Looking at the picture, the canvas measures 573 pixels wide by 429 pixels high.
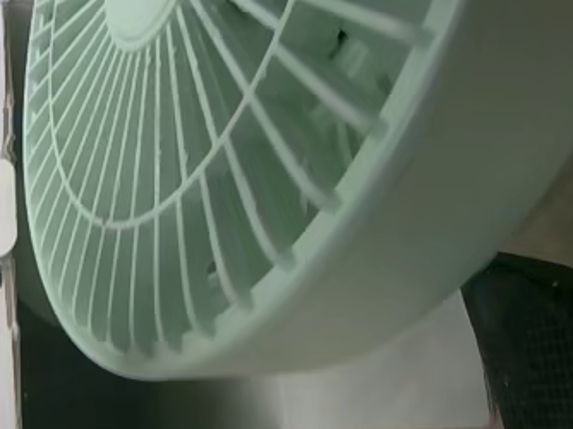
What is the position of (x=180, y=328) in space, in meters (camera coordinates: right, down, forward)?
(-0.014, 0.015, 0.091)

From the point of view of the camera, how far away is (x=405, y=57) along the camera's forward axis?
66 millimetres

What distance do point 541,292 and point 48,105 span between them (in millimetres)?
115

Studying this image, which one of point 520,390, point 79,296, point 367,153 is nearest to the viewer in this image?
point 367,153

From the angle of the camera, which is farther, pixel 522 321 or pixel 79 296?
pixel 79 296

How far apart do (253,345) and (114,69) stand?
7.0 centimetres

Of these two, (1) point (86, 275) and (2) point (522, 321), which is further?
(1) point (86, 275)

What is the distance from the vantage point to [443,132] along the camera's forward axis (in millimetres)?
66

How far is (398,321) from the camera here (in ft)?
0.271

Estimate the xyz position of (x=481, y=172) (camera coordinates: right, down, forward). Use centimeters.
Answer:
(1.9, -0.4, 7.0)

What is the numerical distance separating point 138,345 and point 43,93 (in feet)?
0.283

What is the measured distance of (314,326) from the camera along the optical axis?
8.0 centimetres

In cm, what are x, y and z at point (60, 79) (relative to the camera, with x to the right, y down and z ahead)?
(-5.2, -3.1, 15.1)

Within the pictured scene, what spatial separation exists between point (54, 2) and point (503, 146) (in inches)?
4.99

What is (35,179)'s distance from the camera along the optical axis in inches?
5.95

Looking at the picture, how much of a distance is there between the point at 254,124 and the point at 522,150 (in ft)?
0.102

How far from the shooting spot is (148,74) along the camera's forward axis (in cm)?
11.5

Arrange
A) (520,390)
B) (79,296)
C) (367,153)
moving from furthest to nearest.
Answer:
(79,296) > (520,390) > (367,153)

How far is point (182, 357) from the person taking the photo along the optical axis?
9.0cm

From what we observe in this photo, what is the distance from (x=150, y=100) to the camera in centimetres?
11.2

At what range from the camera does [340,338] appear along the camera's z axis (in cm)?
8.4
